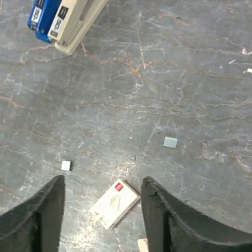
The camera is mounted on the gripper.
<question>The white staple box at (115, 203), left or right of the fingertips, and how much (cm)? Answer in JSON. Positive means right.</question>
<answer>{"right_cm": 1.4}</answer>
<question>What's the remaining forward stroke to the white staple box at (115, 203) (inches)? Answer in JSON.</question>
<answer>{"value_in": 2.6}</answer>
